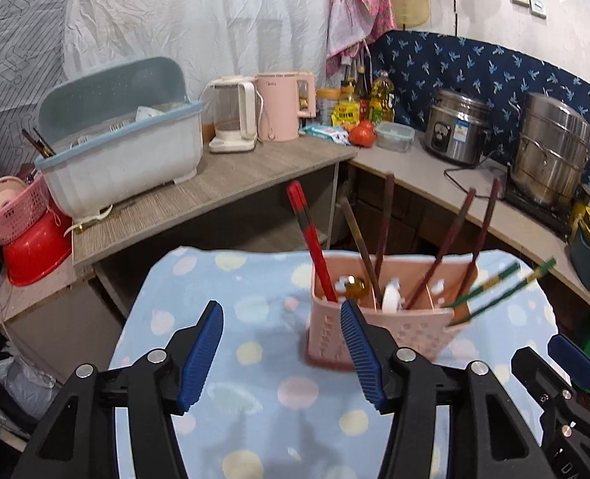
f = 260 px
How far away does the point at column 373, row 358 sit from the point where this was shot in millimeters? A rough figure will do. Don't use digits.
Seventy-eight millimetres
How far away does the point at column 421, row 347 sit from the point where this was shot in millimeters? A rough figure will do. Don't use digits.
Two hundred sixty-two millimetres
How far away does the point at column 287, row 106 sit from the point where this was shot in millimeters? A rough figure will do. Don't use digits.
Seven hundred sixty-seven millimetres
How far away does the point at column 472, row 92 sit from the point where this was shot in millimeters? A rough figure will do. Don't use digits.
Eight hundred fourteen millimetres
